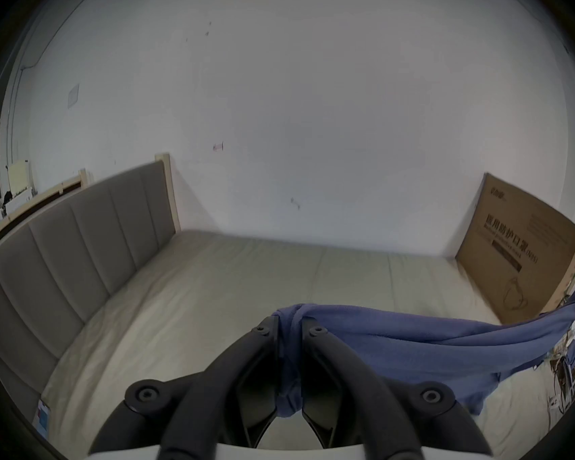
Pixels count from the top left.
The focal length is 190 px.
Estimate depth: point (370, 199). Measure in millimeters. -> 727 millimeters.
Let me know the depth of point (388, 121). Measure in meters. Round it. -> 0.58 meters.
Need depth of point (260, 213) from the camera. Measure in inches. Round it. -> 32 inches.
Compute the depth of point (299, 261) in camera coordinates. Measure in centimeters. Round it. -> 71 centimeters.
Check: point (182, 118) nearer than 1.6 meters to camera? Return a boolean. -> True
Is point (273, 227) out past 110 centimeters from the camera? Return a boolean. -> False
